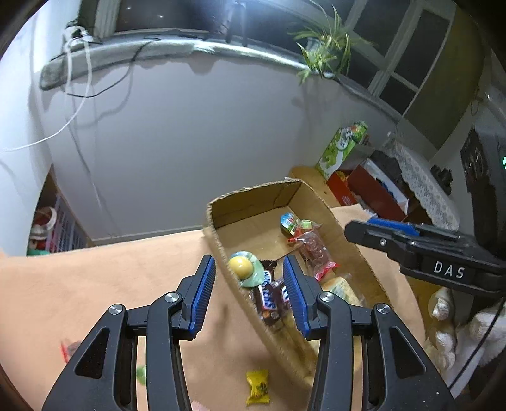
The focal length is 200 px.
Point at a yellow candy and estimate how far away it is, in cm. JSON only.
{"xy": [241, 266], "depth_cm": 21.7}
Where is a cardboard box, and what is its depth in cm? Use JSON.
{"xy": [243, 218], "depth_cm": 28.9}
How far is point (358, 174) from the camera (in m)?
0.703
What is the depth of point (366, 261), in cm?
23.2
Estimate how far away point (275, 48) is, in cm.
49.3
